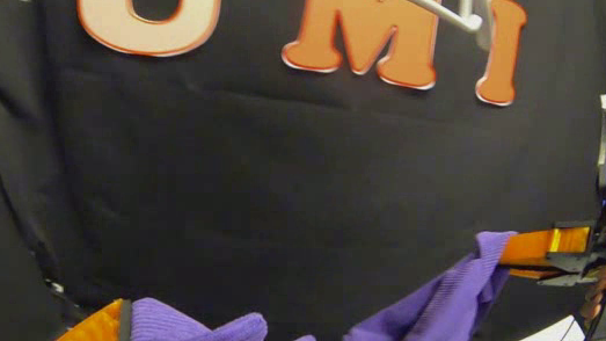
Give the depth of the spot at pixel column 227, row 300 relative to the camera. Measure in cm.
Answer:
roughly 101.6 cm
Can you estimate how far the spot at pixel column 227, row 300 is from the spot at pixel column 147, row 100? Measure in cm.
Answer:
roughly 68.9 cm
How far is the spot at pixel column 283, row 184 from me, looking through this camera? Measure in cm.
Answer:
roughly 85.9 cm
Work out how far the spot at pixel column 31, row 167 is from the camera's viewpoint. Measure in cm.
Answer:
roughly 69.4 cm
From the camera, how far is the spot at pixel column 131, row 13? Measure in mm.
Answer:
roughly 603 mm
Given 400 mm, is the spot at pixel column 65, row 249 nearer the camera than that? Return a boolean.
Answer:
false
